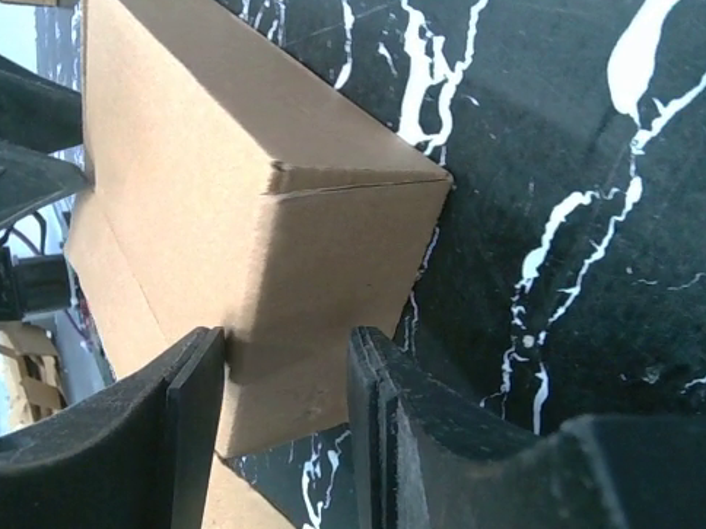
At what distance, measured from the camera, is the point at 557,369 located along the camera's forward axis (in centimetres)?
12.8

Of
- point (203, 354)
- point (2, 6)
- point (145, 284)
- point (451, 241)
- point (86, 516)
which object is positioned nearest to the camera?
point (86, 516)

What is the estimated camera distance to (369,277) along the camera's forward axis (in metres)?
0.149

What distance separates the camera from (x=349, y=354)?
0.475 feet

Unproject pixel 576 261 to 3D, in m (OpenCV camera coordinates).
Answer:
(0.046, -0.001, 0.122)

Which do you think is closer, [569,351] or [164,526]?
[164,526]

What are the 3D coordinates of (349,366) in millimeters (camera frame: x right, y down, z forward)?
(-1, 26, 146)

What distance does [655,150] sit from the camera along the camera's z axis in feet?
0.347

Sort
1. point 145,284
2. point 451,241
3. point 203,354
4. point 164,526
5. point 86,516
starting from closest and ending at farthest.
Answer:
point 86,516, point 164,526, point 203,354, point 451,241, point 145,284

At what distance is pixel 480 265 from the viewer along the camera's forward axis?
14.3 centimetres

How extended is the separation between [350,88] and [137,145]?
3.02 inches

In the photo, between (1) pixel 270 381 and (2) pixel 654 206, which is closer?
(2) pixel 654 206

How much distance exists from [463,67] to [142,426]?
0.353ft

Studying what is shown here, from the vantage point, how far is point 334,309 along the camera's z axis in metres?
0.149

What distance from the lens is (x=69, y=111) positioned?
28.1 cm

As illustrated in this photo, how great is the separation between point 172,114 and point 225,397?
0.082 metres

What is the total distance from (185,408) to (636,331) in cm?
8.7

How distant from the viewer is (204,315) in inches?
6.13

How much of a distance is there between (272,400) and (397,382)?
6.6 cm

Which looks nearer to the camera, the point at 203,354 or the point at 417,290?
the point at 203,354

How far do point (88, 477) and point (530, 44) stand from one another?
0.378 feet

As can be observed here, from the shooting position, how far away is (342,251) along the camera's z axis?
13.8 centimetres

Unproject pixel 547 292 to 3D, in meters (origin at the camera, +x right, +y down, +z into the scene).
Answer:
(0.042, 0.006, 0.128)
